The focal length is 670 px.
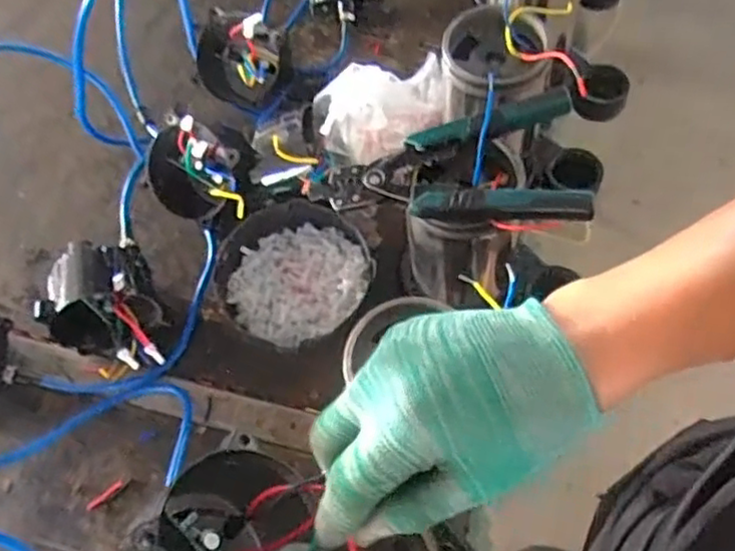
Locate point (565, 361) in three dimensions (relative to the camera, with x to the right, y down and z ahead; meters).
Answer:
(0.085, 0.037, 0.287)

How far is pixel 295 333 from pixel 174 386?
4.77 inches

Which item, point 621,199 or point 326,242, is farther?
point 621,199

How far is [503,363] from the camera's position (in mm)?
284

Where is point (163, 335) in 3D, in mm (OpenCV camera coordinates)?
(-191, 56, 640)

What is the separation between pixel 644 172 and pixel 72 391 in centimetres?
146.8

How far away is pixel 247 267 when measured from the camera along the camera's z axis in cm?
66.6

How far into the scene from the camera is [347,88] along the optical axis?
0.638 meters

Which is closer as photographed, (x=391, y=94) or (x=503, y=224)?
(x=503, y=224)

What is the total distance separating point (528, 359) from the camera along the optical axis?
0.287 m

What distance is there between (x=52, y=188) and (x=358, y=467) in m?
0.603

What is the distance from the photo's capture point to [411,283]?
1.981 ft

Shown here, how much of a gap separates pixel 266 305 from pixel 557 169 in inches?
12.21

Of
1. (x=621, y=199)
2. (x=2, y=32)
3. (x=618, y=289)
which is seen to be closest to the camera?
(x=618, y=289)

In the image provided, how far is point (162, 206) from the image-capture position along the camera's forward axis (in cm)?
69.4

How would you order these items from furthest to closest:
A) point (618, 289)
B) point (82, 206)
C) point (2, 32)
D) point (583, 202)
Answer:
point (2, 32), point (82, 206), point (583, 202), point (618, 289)

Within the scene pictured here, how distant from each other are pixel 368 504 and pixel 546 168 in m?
0.446

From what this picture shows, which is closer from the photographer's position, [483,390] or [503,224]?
[483,390]

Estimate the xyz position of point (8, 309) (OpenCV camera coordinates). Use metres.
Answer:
(-0.357, 0.033, 0.684)

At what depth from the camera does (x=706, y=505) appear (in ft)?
1.165

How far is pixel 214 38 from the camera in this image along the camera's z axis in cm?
72.8

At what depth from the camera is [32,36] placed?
2.831ft

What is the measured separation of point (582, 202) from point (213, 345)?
1.221 feet
